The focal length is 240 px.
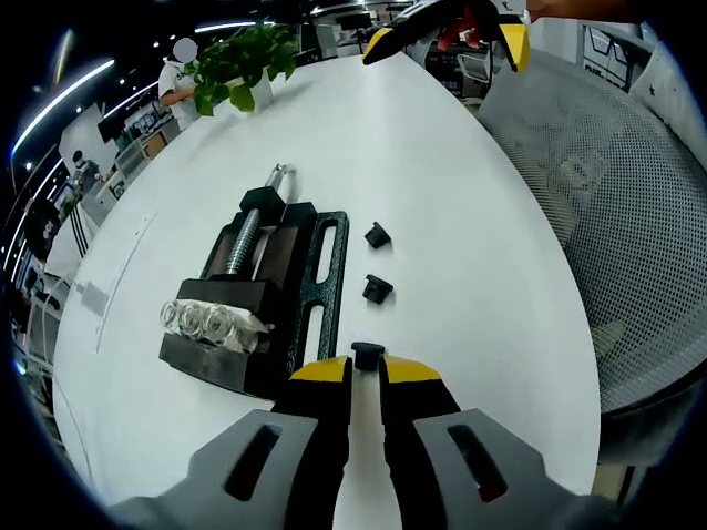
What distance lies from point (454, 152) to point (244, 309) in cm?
27.0

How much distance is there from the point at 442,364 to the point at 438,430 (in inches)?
3.10

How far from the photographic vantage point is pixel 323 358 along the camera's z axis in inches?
5.24

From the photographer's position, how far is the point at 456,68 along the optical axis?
1749mm

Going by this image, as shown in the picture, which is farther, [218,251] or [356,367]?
[218,251]

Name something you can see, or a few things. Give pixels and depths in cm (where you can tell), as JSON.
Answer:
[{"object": "glass vial", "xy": [211, 320]}, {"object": "desk", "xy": [475, 266], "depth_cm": 15.3}, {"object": "vise", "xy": [277, 287], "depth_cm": 13.6}]

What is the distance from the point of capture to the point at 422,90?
410mm

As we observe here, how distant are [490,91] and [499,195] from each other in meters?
0.238

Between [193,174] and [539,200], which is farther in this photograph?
[193,174]

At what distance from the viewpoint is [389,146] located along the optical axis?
0.265 meters

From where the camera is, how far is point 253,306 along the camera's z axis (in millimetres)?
116

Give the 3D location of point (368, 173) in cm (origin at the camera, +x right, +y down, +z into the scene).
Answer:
(1.6, -9.8, 23.7)

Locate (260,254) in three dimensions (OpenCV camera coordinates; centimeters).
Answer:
(-6.8, -0.7, 16.3)

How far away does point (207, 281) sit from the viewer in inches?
5.18

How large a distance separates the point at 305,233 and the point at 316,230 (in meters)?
0.016

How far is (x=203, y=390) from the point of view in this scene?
133 mm

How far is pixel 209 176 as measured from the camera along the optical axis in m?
0.335

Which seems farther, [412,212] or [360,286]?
[412,212]
